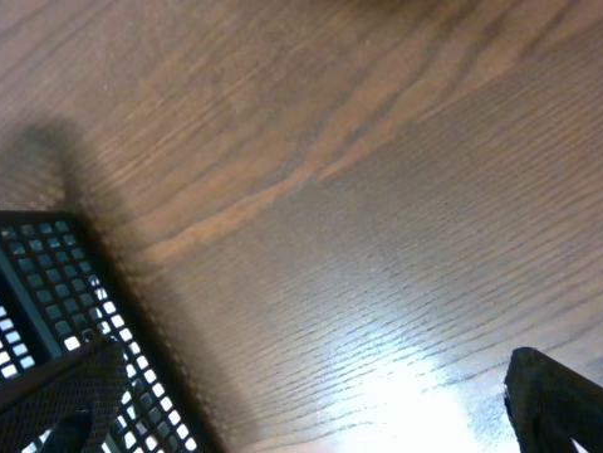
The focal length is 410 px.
With the gripper as reference, the basket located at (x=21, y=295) sits to the left.
The gripper's remaining advance to be level with the basket is 136 mm.
